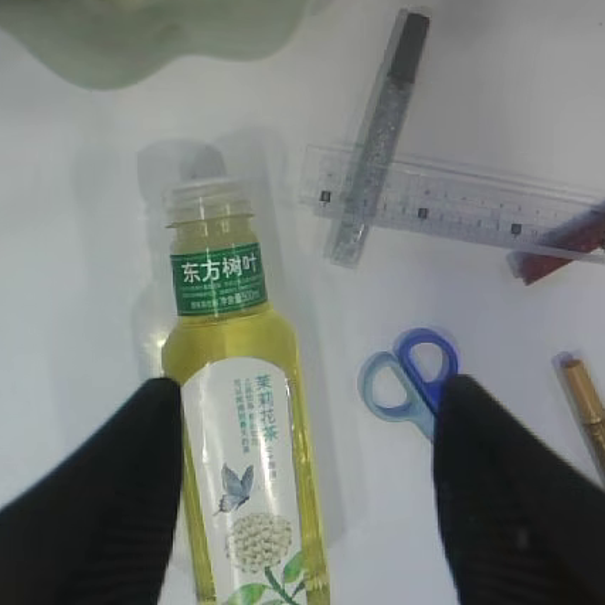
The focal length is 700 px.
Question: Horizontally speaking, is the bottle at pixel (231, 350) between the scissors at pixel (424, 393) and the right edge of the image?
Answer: No

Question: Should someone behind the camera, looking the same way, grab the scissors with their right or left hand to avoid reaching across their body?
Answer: Right

